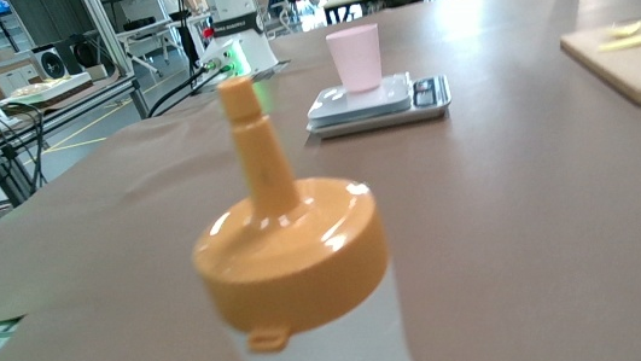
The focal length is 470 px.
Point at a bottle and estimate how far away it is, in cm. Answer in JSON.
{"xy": [293, 266], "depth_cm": 11.0}
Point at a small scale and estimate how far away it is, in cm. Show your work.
Location: (401, 102)
Opposite edges: (308, 116), (448, 89)
Apparent span = √((448 - 308)² + (116 - 89)²) = 143 px
Real span ≈ 20.2 cm
Distance = focal length × real span / apparent span = 470 × 20.2 / 143 = 66.4 cm
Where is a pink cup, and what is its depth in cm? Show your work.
Location: (353, 47)
Opposite edges: (350, 28), (366, 90)
Apparent span = √((366 - 350)² + (90 - 28)²) = 64 px
Real span ≈ 8.8 cm
Distance = focal length × real span / apparent span = 470 × 8.8 / 64 = 64.6 cm
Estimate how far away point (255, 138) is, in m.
0.116
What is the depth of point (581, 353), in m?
0.254
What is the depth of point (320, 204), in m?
0.128
